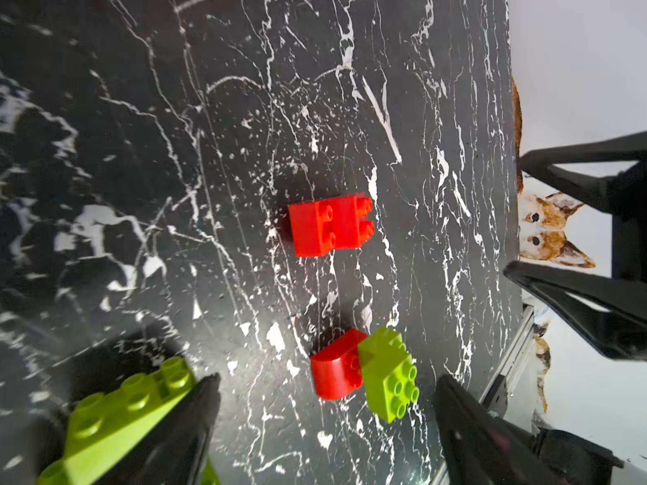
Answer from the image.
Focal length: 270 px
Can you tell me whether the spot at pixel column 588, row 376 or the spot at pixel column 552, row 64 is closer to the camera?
spot at pixel column 552, row 64

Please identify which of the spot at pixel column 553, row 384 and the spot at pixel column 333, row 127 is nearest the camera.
spot at pixel column 333, row 127

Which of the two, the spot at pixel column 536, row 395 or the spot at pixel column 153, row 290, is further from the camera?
spot at pixel column 536, row 395

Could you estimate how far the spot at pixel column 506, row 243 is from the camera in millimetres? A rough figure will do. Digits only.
458

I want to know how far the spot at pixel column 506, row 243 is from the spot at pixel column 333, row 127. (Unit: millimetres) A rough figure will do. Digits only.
407

